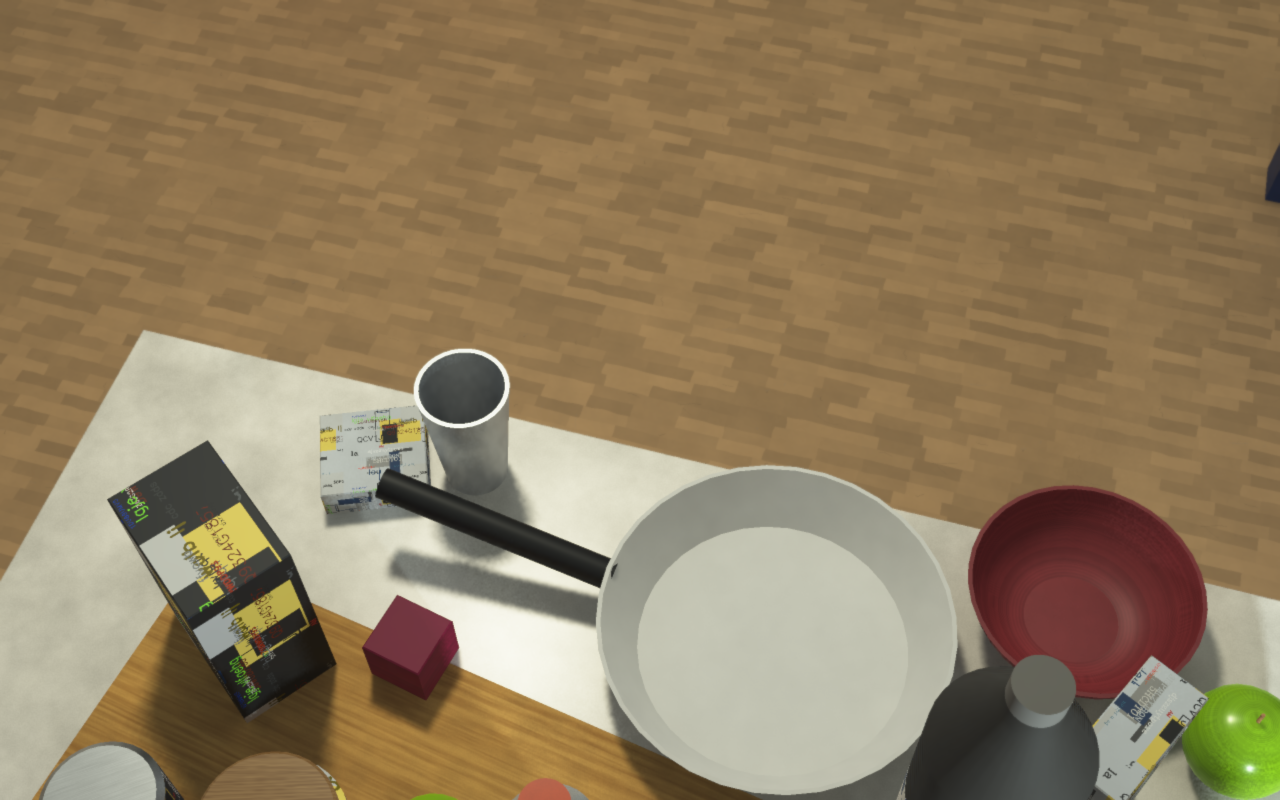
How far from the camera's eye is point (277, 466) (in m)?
1.161

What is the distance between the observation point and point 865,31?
2.633 metres

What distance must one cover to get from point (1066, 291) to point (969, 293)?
0.145 metres

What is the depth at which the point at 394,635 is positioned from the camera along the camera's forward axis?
1035 mm

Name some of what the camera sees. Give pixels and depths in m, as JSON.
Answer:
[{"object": "box", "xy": [226, 578], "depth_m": 0.929}]

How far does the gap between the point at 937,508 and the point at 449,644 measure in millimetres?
1195

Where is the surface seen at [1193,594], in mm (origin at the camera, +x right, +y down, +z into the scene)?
(371, 130, 1046)

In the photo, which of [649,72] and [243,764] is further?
[649,72]

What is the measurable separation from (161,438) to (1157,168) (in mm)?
1784

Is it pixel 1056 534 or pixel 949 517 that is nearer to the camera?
pixel 1056 534

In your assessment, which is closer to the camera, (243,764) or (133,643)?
(243,764)

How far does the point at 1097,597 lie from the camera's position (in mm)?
1090

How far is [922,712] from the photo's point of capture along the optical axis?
101.0cm

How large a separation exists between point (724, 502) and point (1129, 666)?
296mm

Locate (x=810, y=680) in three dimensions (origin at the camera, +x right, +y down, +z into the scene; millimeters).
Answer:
(116, 190, 1058)

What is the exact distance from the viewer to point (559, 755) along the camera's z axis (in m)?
1.034

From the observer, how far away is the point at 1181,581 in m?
1.058

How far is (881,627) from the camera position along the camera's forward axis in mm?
1079
